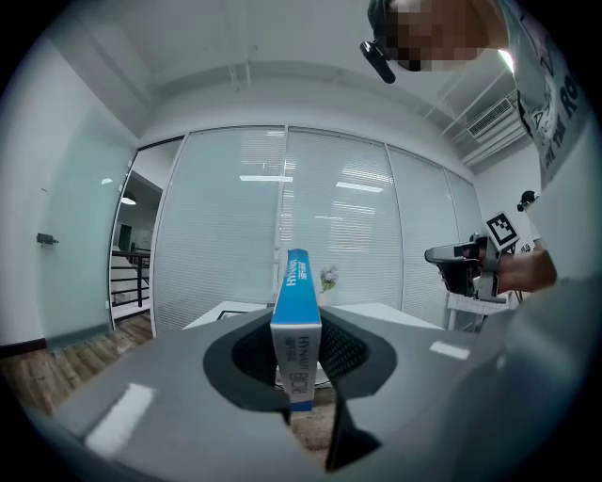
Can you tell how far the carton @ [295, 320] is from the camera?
roughly 7.8 cm
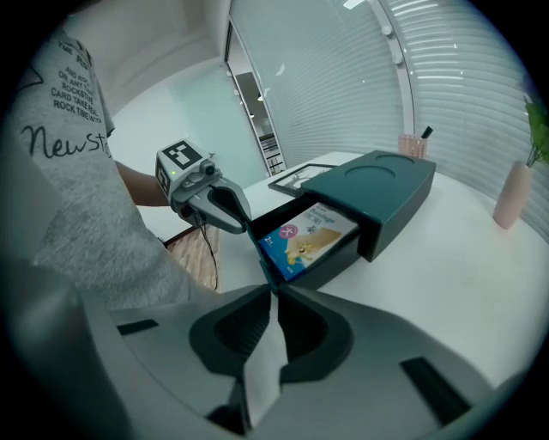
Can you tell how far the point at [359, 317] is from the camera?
roughly 4.7 cm
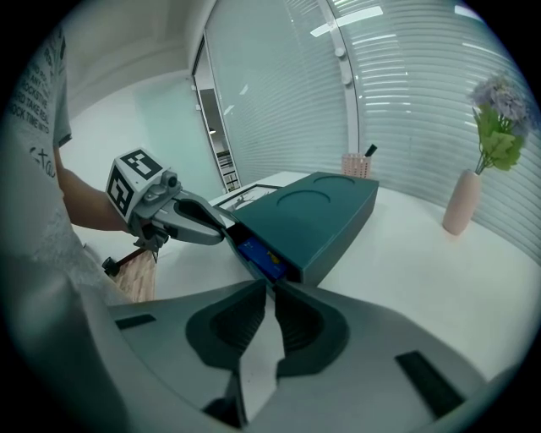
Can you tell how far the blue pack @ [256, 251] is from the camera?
roughly 16.9 cm
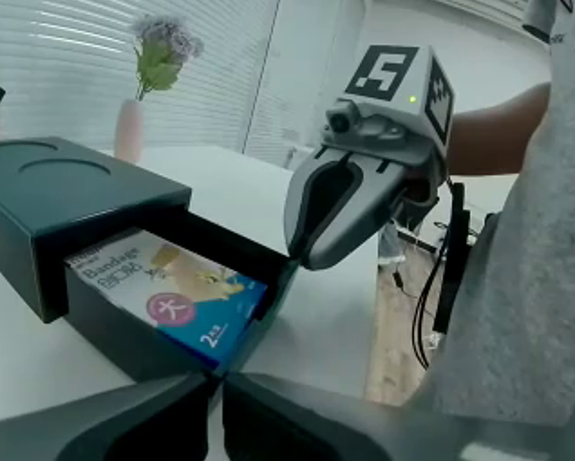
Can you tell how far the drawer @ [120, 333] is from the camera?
roughly 11.7 cm
